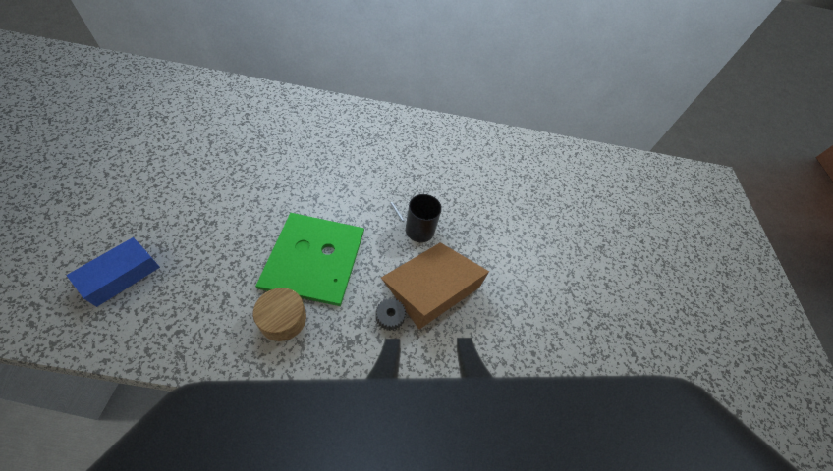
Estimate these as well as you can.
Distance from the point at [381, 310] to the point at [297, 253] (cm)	13.5
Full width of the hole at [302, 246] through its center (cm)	1.9
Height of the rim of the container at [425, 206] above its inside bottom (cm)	5.2
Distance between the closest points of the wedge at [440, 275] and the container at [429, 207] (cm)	1.1
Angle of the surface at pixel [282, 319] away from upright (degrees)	90
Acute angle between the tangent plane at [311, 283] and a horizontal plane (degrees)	0
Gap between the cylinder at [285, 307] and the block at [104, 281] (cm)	14.2
